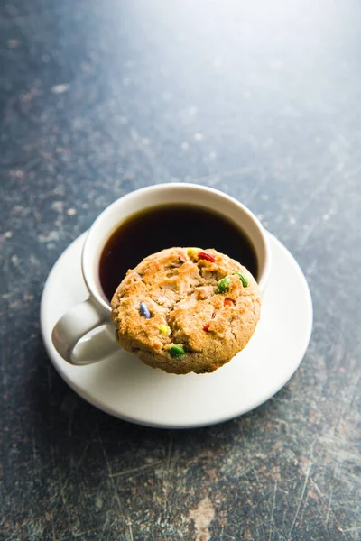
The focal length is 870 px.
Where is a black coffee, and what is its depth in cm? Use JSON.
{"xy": [168, 236], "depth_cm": 44.2}
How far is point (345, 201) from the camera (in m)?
0.519
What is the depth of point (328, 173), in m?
0.531
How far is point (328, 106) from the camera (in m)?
0.560
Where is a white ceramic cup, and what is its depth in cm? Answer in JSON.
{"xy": [106, 229], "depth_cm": 42.6}
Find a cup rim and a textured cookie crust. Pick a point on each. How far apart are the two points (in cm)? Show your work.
Cup rim: pixel (161, 187), depth ~ 42.9 cm
Textured cookie crust: pixel (185, 309), depth ~ 38.3 cm
Gap in the image plane ~ 5.9 cm
Depth gap = 42.9 - 38.3 = 4.6 cm
Distance = sqrt(gap in the image plane**2 + depth gap**2) = sqrt(5.9**2 + 4.6**2) = 7.5 cm
